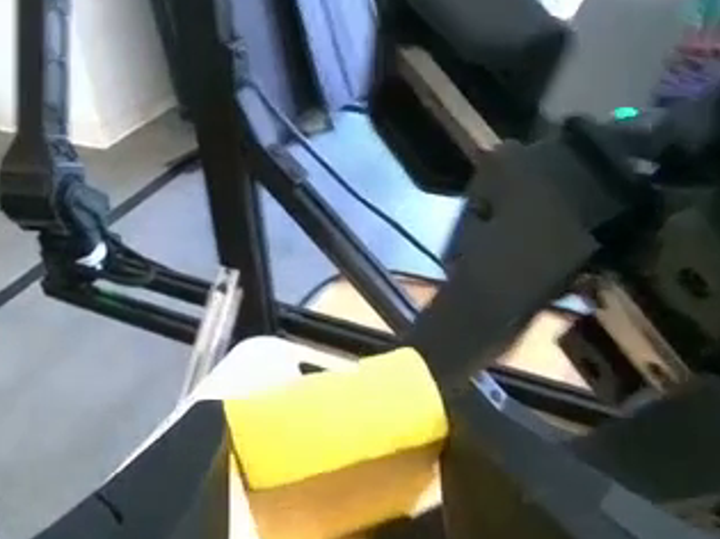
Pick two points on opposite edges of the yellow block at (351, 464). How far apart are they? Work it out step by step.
Physical size ≈ 2.6 cm
Edges: (248, 495), (443, 437)
Size in the image = √((443 − 248)² + (495 − 437)²) = 203 px
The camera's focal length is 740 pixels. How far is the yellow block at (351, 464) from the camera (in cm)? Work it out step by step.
Distance = focal length × physical size / size in the image = 740 × 2.6 / 203 = 9.5 cm
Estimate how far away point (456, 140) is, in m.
0.176
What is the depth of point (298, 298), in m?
0.715
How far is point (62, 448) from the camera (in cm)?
184.5
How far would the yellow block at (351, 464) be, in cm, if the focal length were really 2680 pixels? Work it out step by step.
Distance = focal length × physical size / size in the image = 2680 × 2.6 / 203 = 34.3 cm
